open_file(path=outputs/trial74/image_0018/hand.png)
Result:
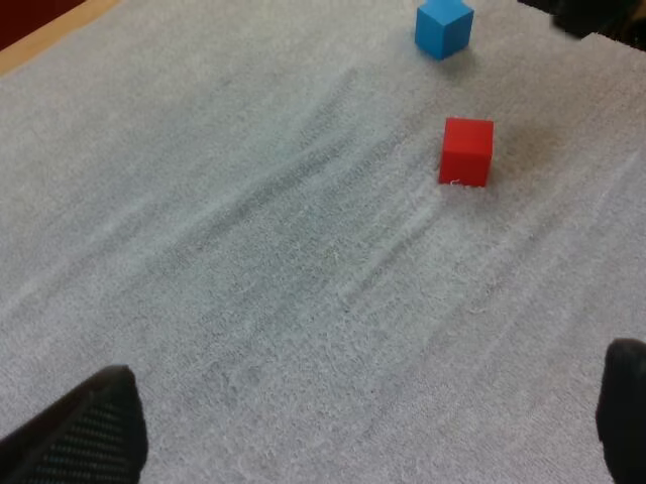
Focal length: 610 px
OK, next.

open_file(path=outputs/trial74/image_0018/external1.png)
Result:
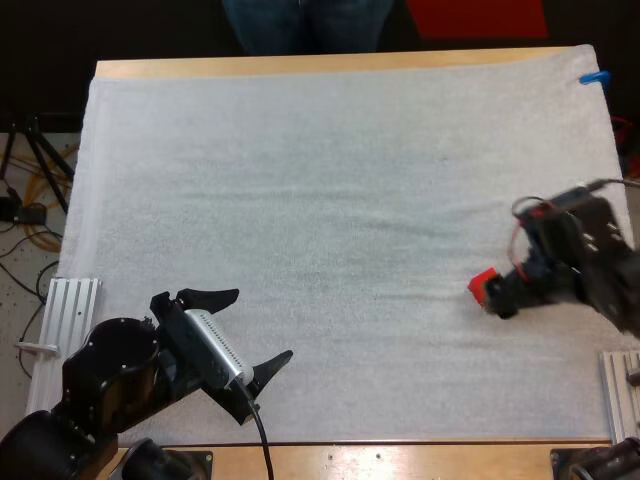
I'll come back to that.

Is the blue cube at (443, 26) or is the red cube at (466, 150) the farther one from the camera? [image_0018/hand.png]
blue cube
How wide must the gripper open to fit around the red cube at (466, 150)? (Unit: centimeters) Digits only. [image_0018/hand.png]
4.0
